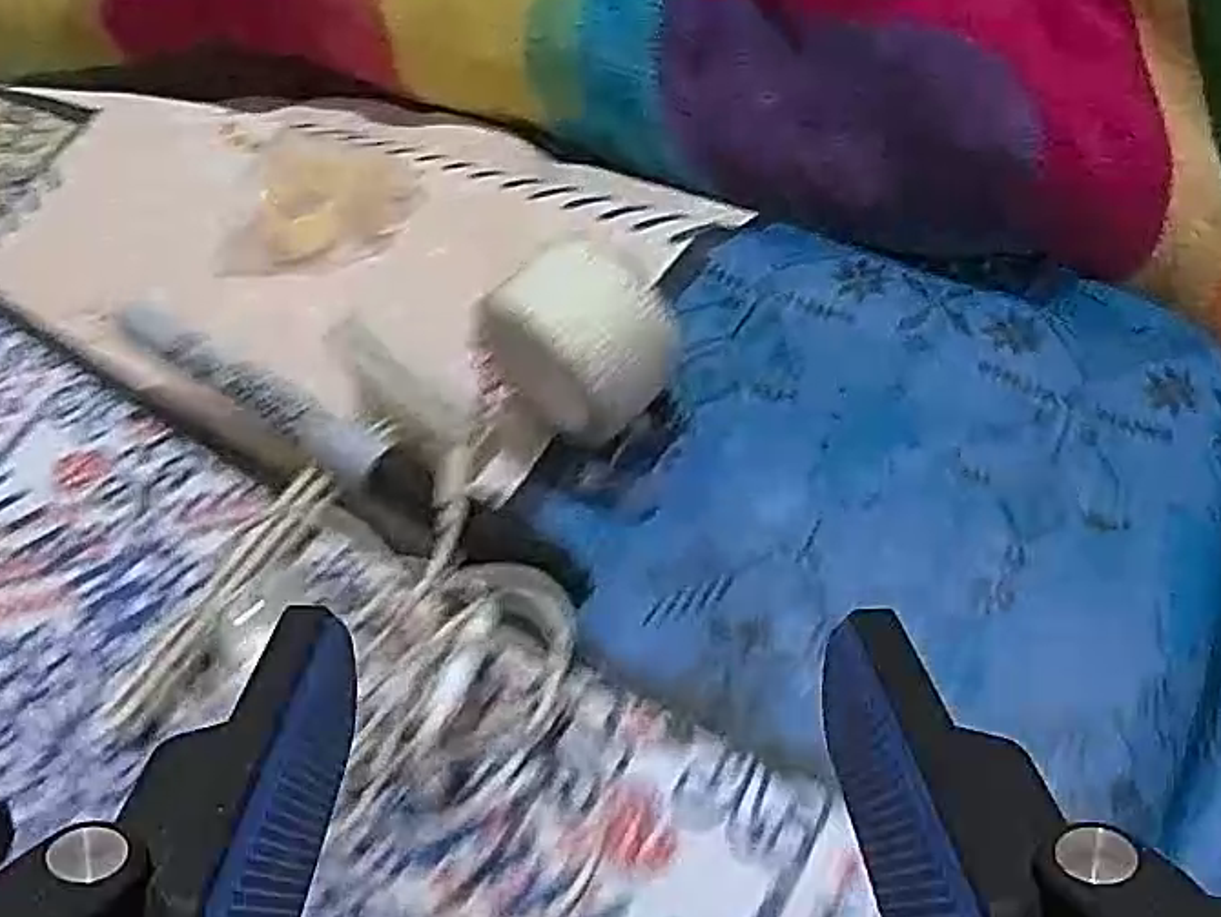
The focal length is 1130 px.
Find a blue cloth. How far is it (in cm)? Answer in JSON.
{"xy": [1132, 558], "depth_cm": 19.6}
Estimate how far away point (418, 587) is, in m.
0.22
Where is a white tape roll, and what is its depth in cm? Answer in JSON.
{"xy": [574, 329], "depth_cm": 21.0}
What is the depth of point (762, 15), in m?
0.30
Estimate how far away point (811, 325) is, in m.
0.24
